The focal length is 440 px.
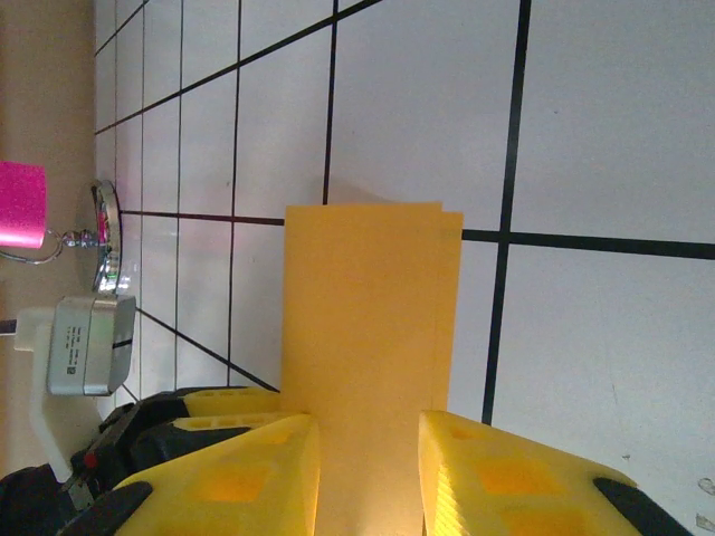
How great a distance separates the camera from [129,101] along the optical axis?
46.7cm

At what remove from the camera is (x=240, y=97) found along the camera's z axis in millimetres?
284

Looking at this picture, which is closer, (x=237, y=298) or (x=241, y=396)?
(x=241, y=396)

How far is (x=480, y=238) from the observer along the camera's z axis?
0.156 m

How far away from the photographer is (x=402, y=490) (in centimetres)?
18.7

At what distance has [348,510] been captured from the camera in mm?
212

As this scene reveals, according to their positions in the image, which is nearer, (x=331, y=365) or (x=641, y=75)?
(x=641, y=75)

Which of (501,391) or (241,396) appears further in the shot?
(241,396)

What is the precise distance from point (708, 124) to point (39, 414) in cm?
24.7

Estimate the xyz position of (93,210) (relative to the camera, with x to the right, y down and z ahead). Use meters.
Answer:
(-0.315, -0.074, 0.523)

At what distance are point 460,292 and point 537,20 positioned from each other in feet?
0.303

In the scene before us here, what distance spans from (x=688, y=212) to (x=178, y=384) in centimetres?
37.7

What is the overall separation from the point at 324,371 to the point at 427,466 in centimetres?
14.4

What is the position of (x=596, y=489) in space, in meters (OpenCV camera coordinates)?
(0.032, 0.029, 0.059)

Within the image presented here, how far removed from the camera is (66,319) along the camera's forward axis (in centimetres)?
18.2

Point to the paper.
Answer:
(363, 313)

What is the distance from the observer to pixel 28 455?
2.072 feet

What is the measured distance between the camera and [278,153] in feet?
0.825
